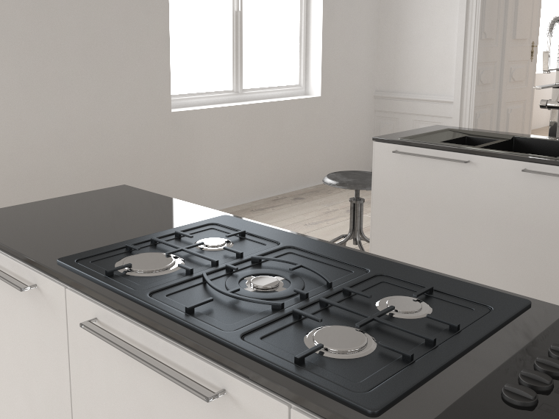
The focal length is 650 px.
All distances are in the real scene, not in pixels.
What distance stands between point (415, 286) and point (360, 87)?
5256mm

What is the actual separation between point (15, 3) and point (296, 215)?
253cm

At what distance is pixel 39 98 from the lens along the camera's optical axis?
154 inches

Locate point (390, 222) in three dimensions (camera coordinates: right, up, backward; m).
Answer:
(0.54, -0.06, -3.23)

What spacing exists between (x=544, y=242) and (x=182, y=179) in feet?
9.32

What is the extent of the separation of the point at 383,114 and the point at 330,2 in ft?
4.36

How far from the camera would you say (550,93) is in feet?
32.9

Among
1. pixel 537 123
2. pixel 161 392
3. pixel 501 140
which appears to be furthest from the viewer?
pixel 537 123

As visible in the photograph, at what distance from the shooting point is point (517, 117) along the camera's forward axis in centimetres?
660

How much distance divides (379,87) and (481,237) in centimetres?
387

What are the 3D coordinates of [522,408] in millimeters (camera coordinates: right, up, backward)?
(321, -262, -908)

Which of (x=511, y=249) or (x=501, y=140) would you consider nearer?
(x=511, y=249)

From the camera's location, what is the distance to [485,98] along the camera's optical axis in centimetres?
615

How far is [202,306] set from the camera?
47.9 inches

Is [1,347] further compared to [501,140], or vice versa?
[501,140]

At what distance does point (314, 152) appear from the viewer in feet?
19.8

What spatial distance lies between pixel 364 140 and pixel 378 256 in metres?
5.19

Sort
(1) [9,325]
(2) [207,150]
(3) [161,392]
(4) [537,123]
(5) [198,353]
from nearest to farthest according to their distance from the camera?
(5) [198,353] < (3) [161,392] < (1) [9,325] < (2) [207,150] < (4) [537,123]

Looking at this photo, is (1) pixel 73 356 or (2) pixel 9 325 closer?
(1) pixel 73 356

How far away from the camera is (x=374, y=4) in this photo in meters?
6.31

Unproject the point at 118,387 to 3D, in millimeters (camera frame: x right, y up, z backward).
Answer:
(-310, -341, -1263)

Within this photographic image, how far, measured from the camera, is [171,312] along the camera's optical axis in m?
1.18

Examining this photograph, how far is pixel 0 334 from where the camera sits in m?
1.62
